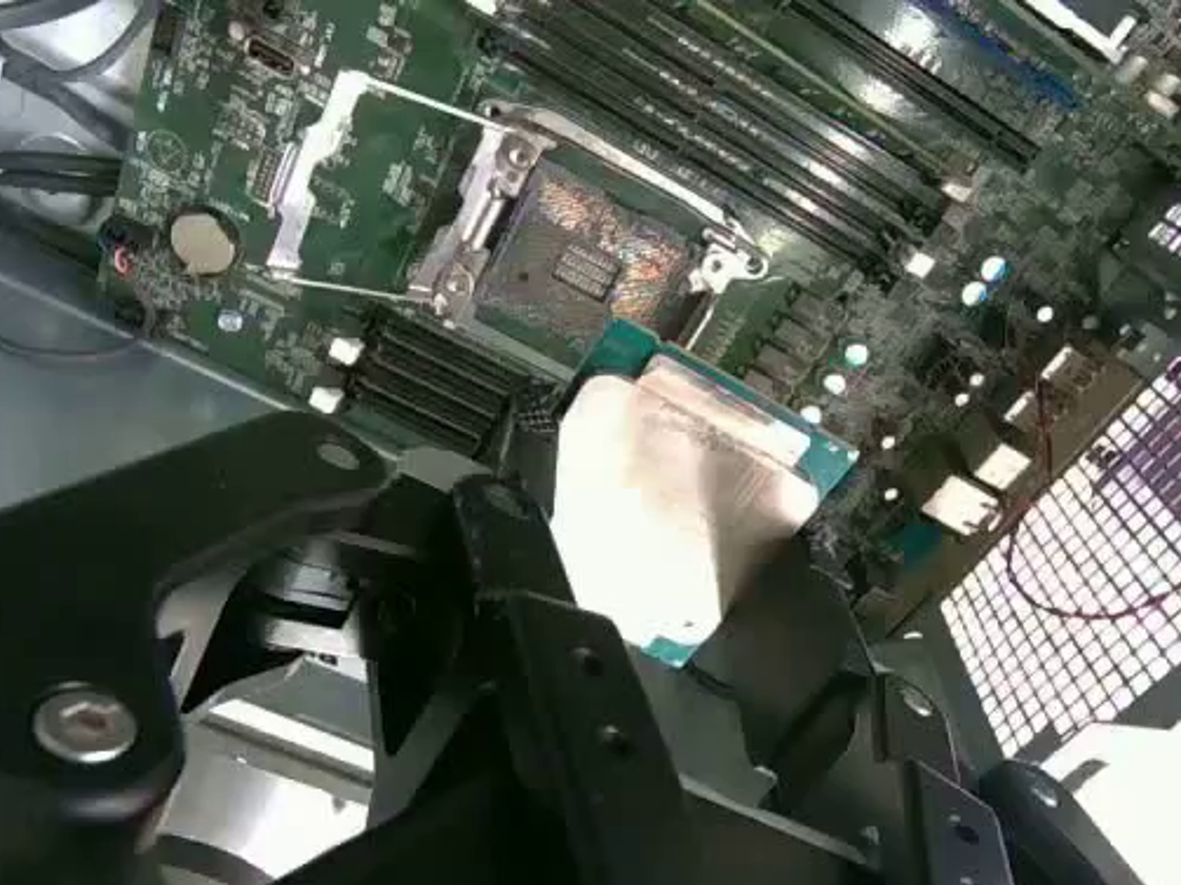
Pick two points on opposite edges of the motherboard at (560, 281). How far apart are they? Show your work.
Real size: about 33.3 cm
Opposite edges: (102, 281), (1107, 281)
Size in pixels = 1107 - 102 = 1005 px
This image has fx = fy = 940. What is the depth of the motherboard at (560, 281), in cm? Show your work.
Distance from the camera = focal length * real size / size in pixels = 940 * 33.3 / 1005 = 31.1 cm
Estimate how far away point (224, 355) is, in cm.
32.5
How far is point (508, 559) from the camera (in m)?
0.100
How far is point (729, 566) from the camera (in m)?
0.154
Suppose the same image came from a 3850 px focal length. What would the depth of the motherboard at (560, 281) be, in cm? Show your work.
Distance from the camera = focal length * real size / size in pixels = 3850 * 33.3 / 1005 = 127.6 cm
